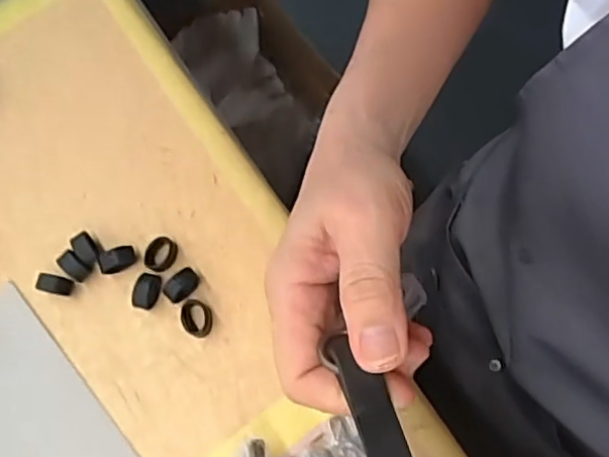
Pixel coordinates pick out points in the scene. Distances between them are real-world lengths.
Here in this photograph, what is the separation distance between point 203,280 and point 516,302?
0.184 meters

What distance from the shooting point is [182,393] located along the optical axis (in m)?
0.346

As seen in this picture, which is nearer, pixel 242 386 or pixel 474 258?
pixel 242 386

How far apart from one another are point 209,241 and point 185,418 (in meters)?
0.102

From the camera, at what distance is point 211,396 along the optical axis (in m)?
0.343

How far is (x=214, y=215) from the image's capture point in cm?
37.8

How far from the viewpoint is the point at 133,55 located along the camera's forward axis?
1.401 ft

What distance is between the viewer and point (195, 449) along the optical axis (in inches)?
13.19

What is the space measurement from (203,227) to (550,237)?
0.200 meters

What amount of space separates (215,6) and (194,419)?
0.889 meters

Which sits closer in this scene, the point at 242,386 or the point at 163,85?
the point at 242,386

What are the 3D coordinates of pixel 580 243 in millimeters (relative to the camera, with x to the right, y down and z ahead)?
(125, 7, 273)

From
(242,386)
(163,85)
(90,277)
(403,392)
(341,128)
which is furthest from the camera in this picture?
(163,85)

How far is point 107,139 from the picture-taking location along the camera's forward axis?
0.412m

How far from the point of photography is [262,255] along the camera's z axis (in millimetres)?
362

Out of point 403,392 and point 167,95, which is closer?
point 403,392

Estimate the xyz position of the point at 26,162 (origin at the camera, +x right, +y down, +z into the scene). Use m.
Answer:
(-0.181, -0.043, 0.414)

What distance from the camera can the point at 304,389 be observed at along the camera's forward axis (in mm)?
241

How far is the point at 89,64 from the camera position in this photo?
43.6 centimetres

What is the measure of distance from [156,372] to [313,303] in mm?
143

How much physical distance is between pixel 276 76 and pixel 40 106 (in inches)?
32.90

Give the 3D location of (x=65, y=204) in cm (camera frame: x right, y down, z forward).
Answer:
(-15.0, -1.5, 39.7)

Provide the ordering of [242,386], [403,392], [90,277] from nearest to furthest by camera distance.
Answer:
1. [403,392]
2. [242,386]
3. [90,277]
